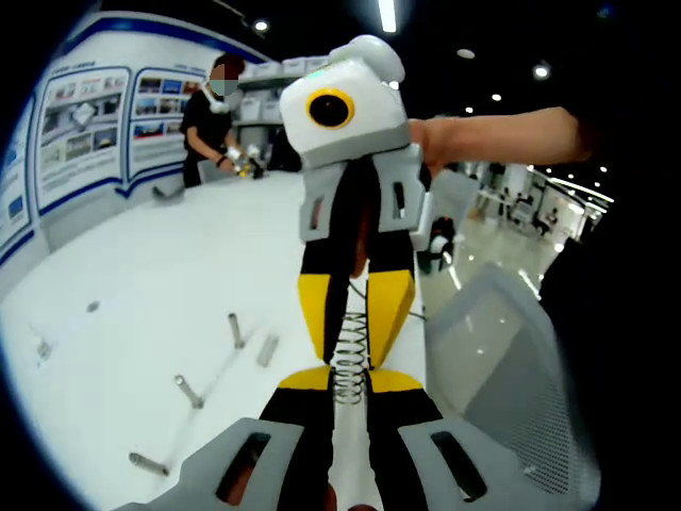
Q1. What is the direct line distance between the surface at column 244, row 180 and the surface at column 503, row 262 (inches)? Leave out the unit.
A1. 132

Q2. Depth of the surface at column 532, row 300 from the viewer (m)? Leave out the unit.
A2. 0.21

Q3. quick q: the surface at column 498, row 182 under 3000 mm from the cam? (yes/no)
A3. no

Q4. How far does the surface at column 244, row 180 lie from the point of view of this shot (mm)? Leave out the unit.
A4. 1285

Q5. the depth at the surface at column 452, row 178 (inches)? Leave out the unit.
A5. 46

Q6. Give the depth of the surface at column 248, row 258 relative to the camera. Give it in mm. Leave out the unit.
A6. 480

